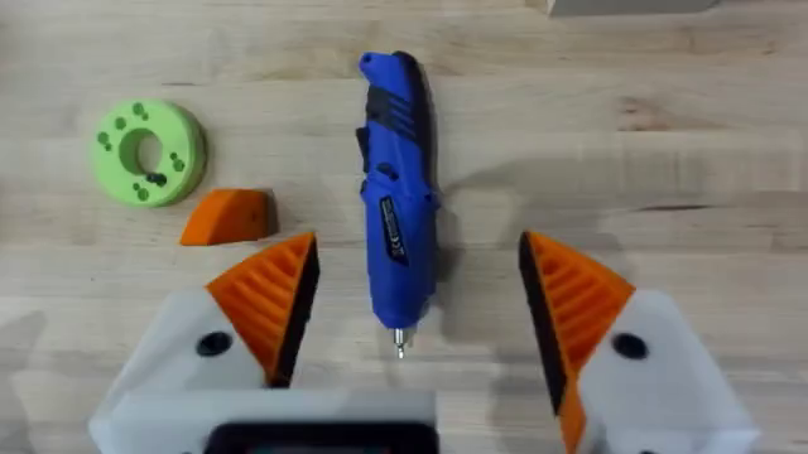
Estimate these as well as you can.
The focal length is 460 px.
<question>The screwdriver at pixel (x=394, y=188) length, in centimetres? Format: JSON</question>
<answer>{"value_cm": 21.4}</answer>
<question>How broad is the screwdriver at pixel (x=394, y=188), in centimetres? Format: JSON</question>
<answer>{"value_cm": 5.4}</answer>
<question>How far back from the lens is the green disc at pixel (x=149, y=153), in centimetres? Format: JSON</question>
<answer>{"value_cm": 39.0}</answer>
